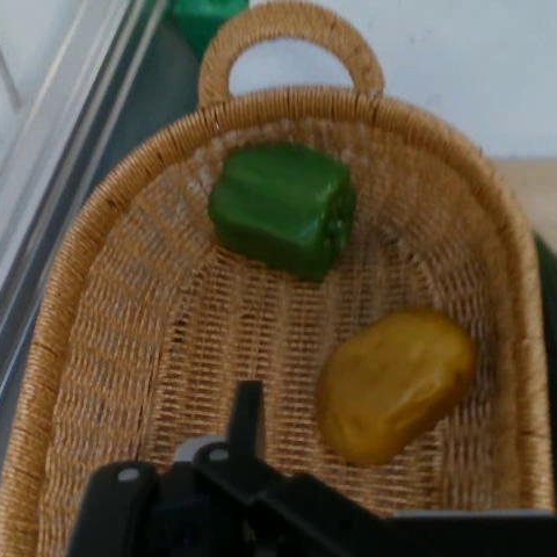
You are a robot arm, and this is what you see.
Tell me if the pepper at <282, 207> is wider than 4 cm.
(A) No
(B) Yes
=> B
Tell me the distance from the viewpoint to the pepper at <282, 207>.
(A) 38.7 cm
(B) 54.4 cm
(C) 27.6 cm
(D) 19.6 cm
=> A
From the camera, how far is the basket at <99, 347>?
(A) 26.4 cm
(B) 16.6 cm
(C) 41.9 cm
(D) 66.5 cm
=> C
